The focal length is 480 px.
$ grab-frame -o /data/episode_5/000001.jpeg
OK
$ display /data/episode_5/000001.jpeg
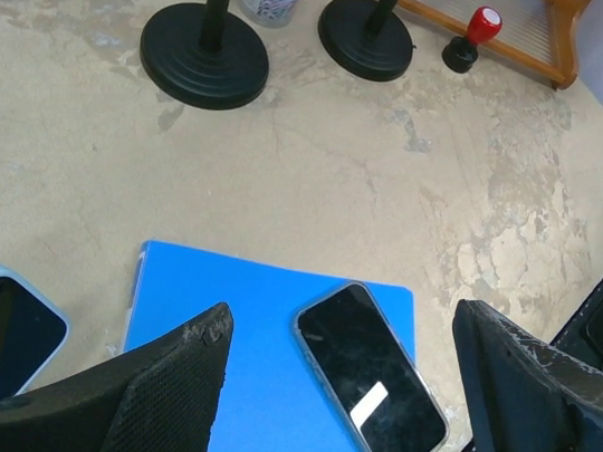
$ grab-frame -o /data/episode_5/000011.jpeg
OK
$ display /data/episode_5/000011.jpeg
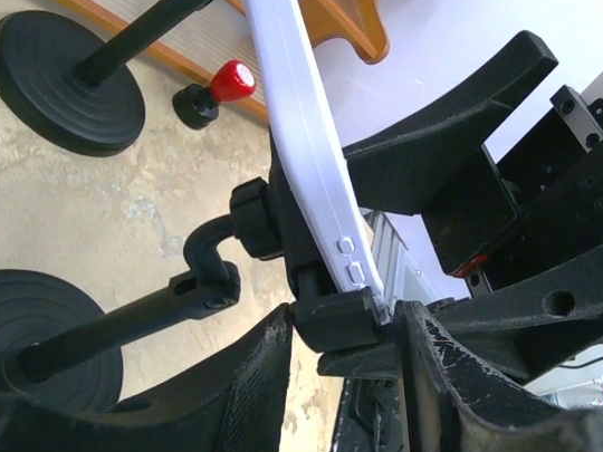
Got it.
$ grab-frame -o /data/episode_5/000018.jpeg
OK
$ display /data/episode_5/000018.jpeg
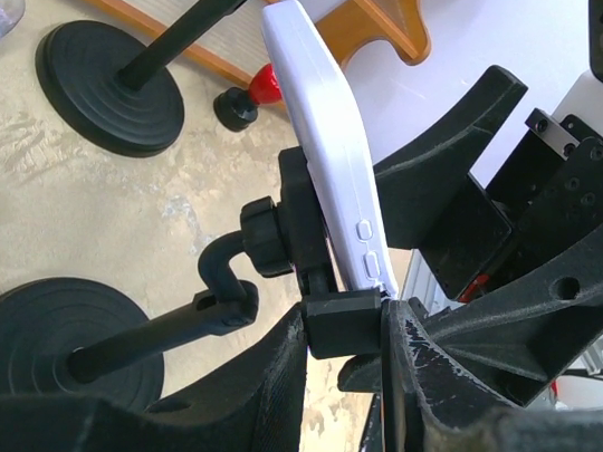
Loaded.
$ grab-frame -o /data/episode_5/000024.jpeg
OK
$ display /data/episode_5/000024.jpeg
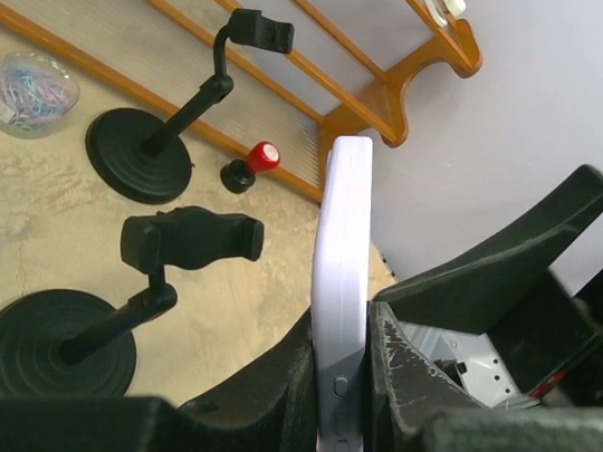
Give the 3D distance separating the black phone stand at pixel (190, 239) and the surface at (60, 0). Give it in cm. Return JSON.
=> {"value_cm": 43.1}
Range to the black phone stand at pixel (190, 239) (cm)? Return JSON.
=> {"value_cm": 28.3}
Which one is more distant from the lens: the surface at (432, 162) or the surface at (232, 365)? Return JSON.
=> {"value": "surface at (432, 162)"}
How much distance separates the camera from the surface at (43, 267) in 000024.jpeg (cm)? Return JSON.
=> {"value_cm": 43.6}
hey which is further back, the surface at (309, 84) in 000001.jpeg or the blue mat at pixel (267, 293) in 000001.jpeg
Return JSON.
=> {"value": "surface at (309, 84) in 000001.jpeg"}
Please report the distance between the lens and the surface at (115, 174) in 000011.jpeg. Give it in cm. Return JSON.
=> {"value_cm": 39.5}
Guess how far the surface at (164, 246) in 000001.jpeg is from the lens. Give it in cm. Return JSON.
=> {"value_cm": 36.6}
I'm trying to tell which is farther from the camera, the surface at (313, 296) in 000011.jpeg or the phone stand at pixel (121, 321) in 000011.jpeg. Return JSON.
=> {"value": "phone stand at pixel (121, 321) in 000011.jpeg"}
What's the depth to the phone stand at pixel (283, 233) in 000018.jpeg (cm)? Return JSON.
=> {"value_cm": 15.0}
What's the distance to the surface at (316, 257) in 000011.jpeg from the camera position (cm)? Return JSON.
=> {"value_cm": 13.0}
